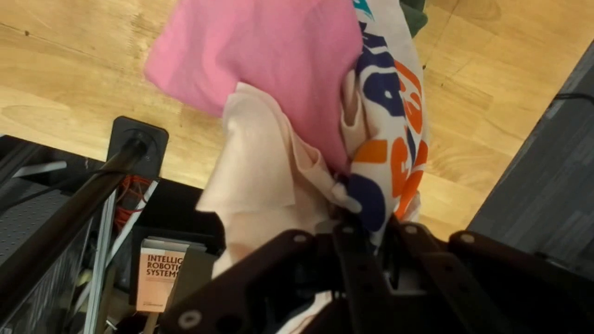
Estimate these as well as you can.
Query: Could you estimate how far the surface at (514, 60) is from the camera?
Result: 52.1 cm
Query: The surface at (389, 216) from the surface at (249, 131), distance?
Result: 7.3 cm
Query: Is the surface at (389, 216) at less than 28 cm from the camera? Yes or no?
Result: yes
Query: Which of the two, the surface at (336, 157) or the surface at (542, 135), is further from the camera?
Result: the surface at (542, 135)
